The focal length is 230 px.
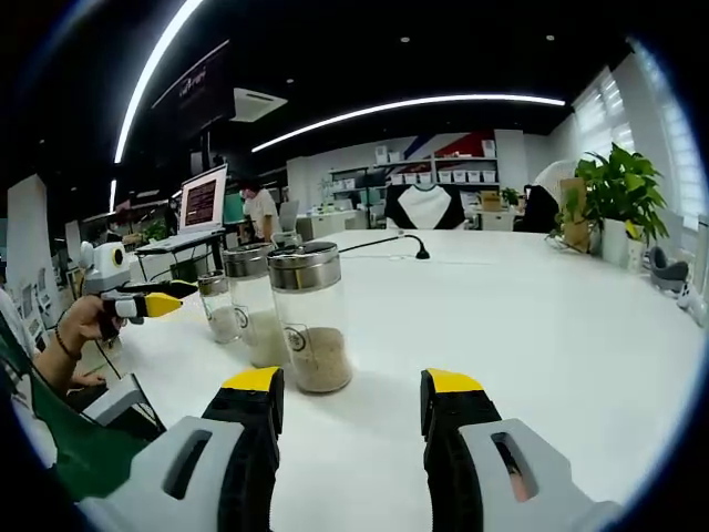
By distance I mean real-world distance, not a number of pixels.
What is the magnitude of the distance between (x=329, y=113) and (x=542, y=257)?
13.543 ft

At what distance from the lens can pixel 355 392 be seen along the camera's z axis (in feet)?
0.58

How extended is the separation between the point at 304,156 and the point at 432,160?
3.23 m

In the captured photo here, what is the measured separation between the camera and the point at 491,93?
7.665 feet

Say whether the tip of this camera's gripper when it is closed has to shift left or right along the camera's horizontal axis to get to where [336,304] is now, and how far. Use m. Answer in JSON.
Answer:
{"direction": "left", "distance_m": 0.022}

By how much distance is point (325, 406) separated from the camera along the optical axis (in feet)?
0.54

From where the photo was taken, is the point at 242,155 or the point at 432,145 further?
the point at 432,145

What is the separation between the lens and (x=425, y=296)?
359mm

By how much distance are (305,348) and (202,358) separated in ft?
0.55

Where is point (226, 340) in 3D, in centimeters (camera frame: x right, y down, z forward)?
(-16.1, 9.6, 26.0)

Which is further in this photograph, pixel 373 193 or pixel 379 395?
pixel 373 193

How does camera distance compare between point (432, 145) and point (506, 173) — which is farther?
point (432, 145)

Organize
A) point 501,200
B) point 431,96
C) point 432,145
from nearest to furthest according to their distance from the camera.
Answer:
point 501,200, point 431,96, point 432,145

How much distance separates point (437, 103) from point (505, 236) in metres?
4.18

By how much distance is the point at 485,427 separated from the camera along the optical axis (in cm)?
5.2

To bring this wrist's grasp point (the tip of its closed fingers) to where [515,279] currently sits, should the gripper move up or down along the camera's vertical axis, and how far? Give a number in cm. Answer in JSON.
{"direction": "up", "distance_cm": 2.9}

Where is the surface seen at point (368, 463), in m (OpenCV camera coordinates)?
(0.010, 0.125, 0.109)

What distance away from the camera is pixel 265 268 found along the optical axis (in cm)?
19.8

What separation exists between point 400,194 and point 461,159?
3878 mm

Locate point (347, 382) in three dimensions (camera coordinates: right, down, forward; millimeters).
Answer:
(-4, 104, 190)

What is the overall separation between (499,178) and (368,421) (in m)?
5.14

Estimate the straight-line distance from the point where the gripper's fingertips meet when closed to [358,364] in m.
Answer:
0.10

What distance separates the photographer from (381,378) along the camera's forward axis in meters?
0.19

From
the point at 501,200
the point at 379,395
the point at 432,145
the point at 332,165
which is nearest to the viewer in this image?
the point at 379,395

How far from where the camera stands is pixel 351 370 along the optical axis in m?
0.20

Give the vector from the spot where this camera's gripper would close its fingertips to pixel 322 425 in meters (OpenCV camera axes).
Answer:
(-0.033, 0.063, 0.017)

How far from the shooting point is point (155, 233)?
2.12 meters
